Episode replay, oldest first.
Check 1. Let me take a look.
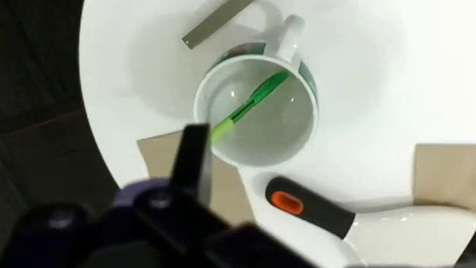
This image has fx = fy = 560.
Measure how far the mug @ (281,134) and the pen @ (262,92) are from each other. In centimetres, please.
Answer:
4.8
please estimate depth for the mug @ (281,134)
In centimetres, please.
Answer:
57.1
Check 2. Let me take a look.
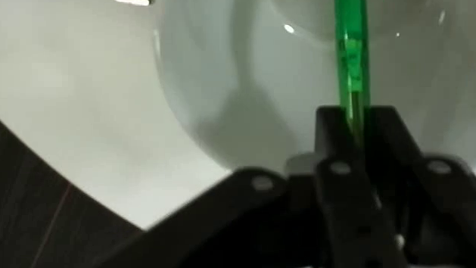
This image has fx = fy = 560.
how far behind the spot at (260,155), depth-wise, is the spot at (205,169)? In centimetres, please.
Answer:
11.0
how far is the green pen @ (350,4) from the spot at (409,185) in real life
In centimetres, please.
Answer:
7.1
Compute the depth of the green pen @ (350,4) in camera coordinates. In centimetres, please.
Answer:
17.5
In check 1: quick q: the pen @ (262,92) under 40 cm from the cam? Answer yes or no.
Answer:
No.
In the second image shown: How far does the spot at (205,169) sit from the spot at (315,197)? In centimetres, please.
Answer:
19.3
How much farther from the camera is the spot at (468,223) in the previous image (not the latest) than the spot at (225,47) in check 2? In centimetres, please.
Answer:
41.9
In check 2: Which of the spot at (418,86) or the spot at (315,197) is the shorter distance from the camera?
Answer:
spot at (315,197)
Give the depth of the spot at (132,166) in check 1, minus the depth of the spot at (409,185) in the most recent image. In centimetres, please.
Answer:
54.4
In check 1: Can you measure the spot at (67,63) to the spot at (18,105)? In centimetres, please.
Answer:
19.2
